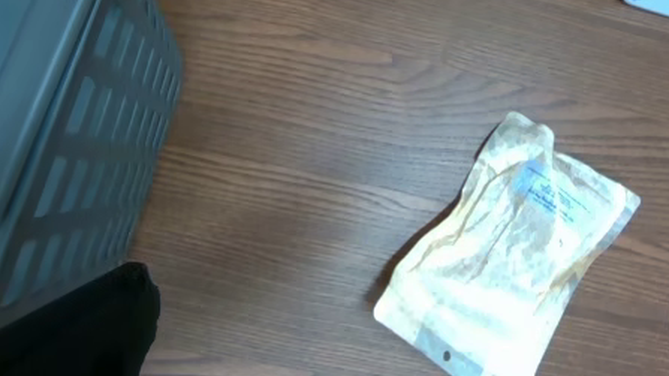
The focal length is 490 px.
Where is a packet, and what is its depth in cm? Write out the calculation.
Position in the image: (484, 283)
Edges: (449, 215), (567, 300)
Size in pixels = √((567 − 449)² + (300 − 215)²) = 145 px
Real size ≈ 12.3 cm
Distance from the camera = focal length × real size / size in pixels = 490 × 12.3 / 145 = 41.6 cm
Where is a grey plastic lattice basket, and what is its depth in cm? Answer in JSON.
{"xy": [48, 63], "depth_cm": 15.9}
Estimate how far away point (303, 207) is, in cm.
42.6
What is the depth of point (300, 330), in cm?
41.2
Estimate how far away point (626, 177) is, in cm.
47.3
